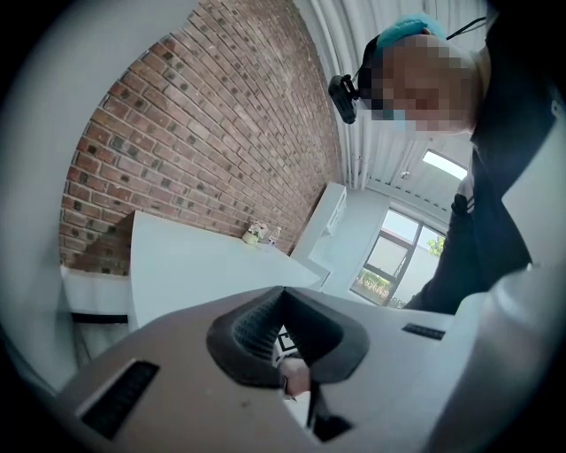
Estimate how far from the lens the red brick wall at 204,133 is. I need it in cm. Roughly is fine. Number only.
51
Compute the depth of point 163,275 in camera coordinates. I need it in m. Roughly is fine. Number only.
0.26
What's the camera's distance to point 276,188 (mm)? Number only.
1106
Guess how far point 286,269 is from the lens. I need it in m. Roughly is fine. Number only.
0.89
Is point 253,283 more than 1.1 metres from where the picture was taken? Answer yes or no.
No
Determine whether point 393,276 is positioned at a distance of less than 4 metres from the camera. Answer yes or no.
Yes
